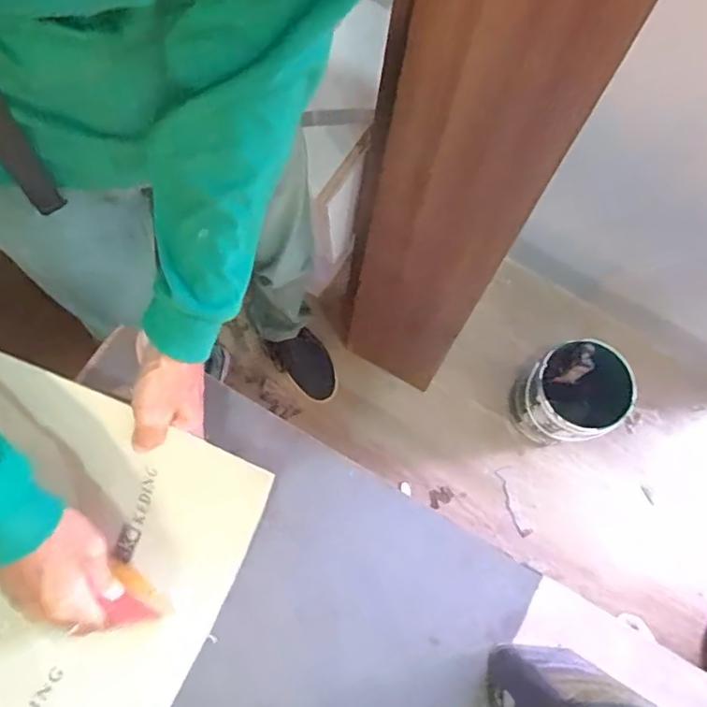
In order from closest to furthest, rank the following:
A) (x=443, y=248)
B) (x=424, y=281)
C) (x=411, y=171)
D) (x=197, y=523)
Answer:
(x=197, y=523), (x=411, y=171), (x=443, y=248), (x=424, y=281)

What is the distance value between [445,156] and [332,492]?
1.364 ft

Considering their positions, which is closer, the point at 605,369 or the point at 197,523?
the point at 197,523

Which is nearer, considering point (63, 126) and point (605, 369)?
point (63, 126)

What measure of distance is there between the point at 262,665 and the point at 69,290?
473 millimetres

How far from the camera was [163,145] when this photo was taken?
37.1 cm

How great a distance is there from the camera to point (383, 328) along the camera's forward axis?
3.728 feet

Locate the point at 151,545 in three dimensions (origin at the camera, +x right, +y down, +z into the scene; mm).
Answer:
(-191, 182, 529)

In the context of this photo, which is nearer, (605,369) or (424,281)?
(424,281)

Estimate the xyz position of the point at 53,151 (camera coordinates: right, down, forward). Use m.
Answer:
(-0.240, -0.162, 0.448)

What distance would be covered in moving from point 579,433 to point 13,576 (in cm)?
94.2

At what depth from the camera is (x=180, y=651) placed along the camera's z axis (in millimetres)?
524

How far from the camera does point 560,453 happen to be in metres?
1.27

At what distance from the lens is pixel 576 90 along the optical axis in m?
0.52

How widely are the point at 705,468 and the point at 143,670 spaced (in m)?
1.26

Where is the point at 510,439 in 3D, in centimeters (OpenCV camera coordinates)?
(35.6, 19.5, 127.0)

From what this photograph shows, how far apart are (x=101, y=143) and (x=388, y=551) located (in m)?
0.45

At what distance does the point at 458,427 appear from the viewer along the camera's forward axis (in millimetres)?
1253

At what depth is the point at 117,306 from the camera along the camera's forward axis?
734 mm

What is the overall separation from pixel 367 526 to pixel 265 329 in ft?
2.30

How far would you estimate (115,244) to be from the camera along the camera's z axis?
2.129 ft

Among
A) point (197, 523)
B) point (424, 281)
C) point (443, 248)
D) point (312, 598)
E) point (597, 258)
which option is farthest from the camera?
point (597, 258)

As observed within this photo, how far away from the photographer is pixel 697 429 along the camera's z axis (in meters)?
1.31
